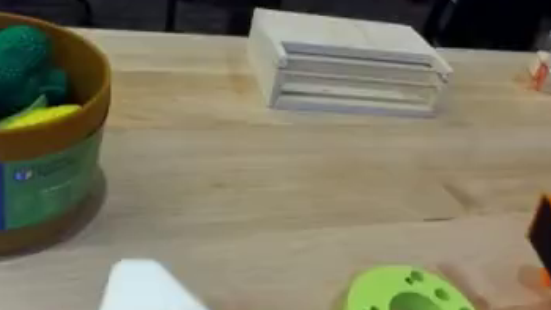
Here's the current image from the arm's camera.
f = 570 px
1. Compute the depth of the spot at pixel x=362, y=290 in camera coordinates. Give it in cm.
35.7 cm
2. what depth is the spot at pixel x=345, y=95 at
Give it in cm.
57.8 cm
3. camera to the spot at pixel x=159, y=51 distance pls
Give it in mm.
599 mm
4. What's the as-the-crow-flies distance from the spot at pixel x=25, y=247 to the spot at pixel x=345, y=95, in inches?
13.4 in
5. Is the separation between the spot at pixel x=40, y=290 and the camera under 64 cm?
Yes
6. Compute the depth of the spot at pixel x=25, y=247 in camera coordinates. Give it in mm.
349 mm
